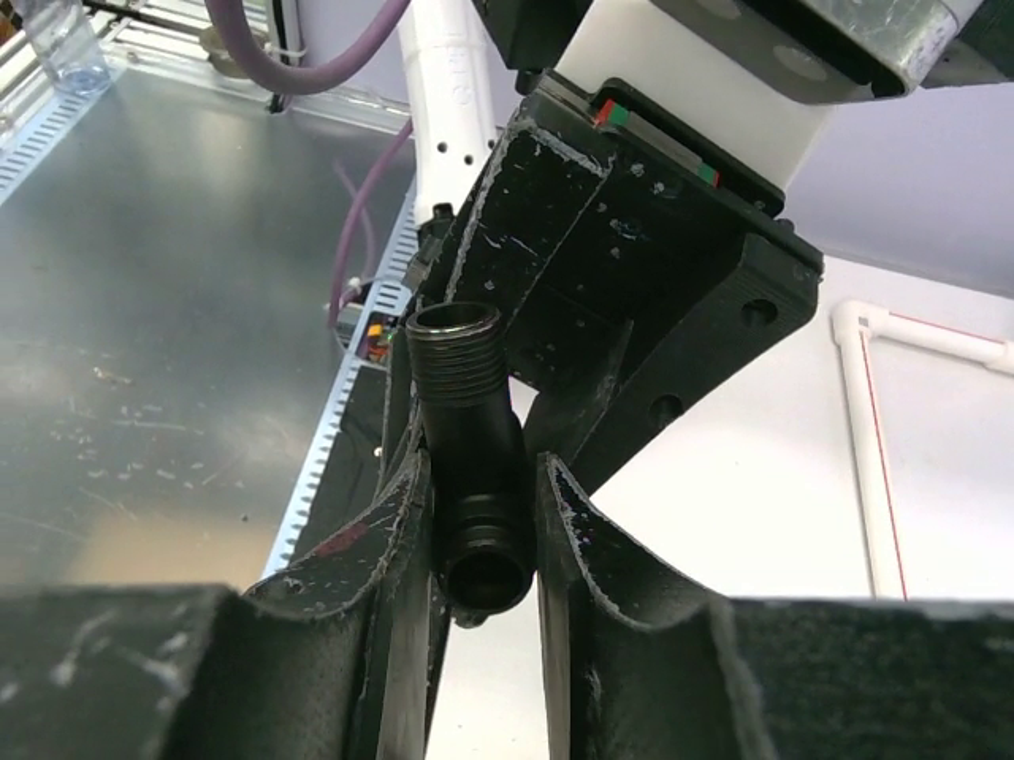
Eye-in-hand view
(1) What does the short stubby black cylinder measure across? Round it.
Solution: roughly 2 centimeters
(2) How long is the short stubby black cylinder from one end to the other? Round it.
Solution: roughly 7 centimeters
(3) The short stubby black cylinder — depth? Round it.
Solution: roughly 14 centimeters
